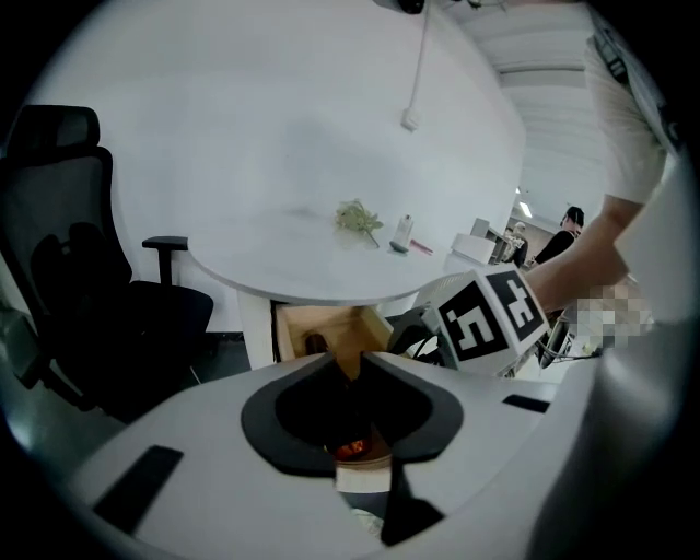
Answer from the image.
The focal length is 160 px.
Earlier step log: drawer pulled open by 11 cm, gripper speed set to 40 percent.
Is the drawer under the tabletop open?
Yes, the drawer under the tabletop is open.
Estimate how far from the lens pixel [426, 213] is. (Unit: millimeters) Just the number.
925
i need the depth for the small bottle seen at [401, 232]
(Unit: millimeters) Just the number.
714
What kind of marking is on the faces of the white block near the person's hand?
The faces have black-and-white square marker patterns on them.
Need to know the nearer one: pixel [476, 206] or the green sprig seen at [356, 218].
green sprig seen at [356, 218]
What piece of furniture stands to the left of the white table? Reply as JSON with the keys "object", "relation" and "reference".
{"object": "black office chair", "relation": "next to", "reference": "white table"}
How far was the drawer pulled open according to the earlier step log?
The log says the drawer was pulled open by 11 cm.
